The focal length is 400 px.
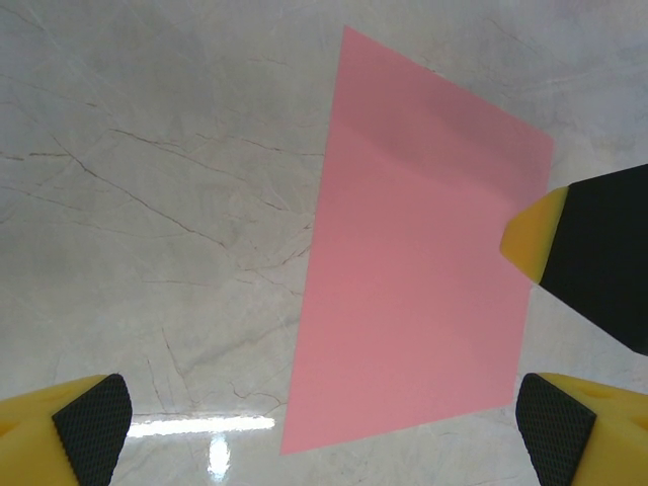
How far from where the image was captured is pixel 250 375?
168 mm

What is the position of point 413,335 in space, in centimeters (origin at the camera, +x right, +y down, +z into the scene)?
(5.4, 5.1, 22.3)

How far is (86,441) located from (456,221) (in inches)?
8.18

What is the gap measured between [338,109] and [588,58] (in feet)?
0.818

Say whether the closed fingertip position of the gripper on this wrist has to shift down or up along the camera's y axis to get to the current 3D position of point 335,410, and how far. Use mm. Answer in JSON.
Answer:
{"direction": "down", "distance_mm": 47}

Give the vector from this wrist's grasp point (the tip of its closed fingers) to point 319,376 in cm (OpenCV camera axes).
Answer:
(0.0, 2.7, 9.6)

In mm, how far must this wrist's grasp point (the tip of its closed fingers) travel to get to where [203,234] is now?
82

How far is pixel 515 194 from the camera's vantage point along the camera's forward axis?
0.267m

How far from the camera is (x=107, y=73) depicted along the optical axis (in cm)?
12.7

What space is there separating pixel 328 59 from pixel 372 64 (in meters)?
0.025

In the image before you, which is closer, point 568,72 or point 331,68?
point 331,68

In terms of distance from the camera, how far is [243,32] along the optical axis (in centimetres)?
15.1

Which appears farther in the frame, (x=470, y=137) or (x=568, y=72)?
(x=568, y=72)

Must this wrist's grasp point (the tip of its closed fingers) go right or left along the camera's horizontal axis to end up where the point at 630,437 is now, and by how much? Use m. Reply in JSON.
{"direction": "right", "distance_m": 0.048}

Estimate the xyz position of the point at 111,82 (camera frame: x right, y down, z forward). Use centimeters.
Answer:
(-6.7, -5.3, 12.8)

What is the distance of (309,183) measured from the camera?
17.4cm

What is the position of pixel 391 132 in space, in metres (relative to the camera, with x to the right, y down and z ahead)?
(0.036, -0.056, 0.198)

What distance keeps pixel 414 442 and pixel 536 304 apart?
14.4 cm

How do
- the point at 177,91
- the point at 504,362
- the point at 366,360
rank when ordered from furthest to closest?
the point at 504,362 → the point at 366,360 → the point at 177,91

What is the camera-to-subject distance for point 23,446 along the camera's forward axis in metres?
0.063

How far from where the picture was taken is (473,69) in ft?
0.749

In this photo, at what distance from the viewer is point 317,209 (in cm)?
17.8

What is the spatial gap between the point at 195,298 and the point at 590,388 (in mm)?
125

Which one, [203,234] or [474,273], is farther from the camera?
[474,273]

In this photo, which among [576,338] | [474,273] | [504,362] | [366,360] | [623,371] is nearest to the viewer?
[366,360]

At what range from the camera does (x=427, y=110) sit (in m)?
0.211

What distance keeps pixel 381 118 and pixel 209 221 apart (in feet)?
0.324
